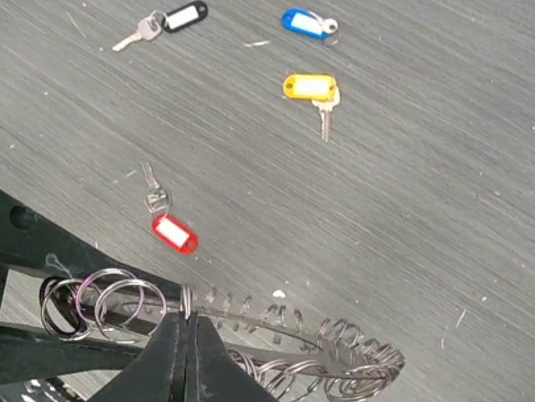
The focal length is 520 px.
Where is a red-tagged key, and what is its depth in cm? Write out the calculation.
Pixel: (168, 228)
Endpoints: (154, 218), (195, 248)
Size in pixels = sqrt((195 - 154)^2 + (248 - 218)^2) = 51 px
Real size: about 5.0 cm
Distance from the camera = focal length * real size / size in pixels = 520 * 5.0 / 51 = 51.0 cm
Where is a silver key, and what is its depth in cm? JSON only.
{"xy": [150, 27], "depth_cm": 52.0}
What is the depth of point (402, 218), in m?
0.452
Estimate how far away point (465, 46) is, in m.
0.457
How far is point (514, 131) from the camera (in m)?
0.441
